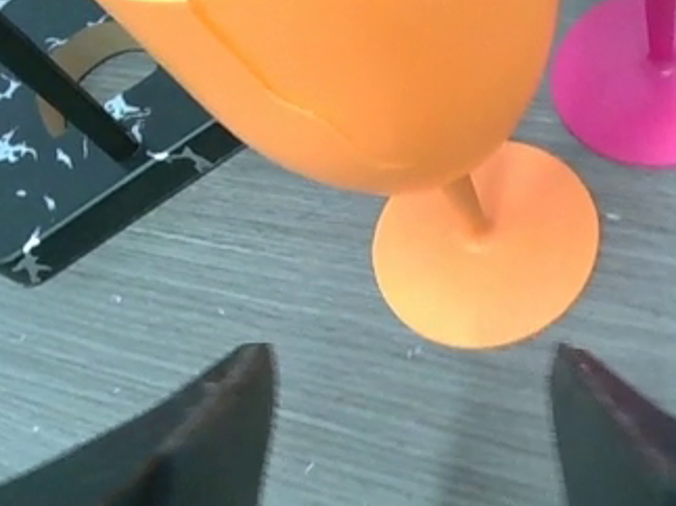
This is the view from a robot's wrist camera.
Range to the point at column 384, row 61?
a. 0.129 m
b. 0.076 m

a. 0.129 m

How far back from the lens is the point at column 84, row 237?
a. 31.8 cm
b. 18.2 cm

a. 31.8 cm

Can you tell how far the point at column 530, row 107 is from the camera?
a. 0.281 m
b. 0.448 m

a. 0.281 m

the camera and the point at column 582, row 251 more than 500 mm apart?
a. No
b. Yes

a. No

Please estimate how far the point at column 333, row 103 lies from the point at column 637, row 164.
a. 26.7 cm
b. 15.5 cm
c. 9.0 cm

b. 15.5 cm

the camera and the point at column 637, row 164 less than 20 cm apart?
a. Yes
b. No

b. No

